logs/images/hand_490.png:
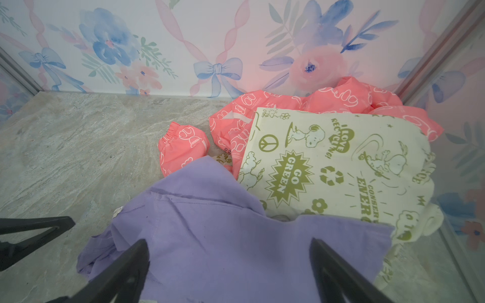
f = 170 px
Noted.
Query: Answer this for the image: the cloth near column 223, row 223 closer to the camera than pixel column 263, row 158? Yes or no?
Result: yes
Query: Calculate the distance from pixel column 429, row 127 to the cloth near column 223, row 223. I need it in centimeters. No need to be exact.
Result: about 34 centimetres
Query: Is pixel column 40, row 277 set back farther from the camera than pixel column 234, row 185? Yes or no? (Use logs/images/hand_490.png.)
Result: yes
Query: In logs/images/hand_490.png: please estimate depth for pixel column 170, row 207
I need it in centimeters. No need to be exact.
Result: about 24 centimetres
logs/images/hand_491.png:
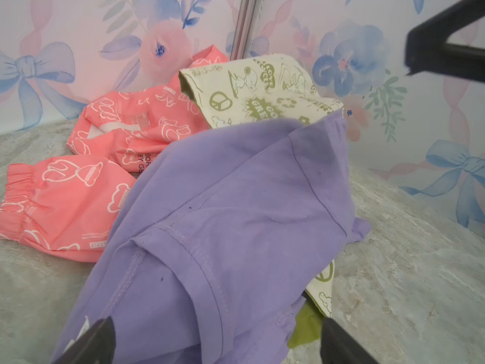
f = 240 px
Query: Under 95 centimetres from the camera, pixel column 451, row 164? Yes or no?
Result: yes
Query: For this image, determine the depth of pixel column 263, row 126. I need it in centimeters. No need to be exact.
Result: about 24 centimetres
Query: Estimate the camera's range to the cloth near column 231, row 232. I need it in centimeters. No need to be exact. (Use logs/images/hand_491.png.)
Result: about 20 centimetres
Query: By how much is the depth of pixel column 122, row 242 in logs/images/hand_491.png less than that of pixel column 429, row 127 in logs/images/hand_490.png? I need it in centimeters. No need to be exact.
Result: 7 centimetres
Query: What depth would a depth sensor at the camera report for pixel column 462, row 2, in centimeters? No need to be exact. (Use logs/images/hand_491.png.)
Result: about 12 centimetres
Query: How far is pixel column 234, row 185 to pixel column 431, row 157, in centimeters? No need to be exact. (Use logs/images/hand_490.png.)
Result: about 28 centimetres
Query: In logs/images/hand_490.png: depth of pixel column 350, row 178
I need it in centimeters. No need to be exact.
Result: about 23 centimetres
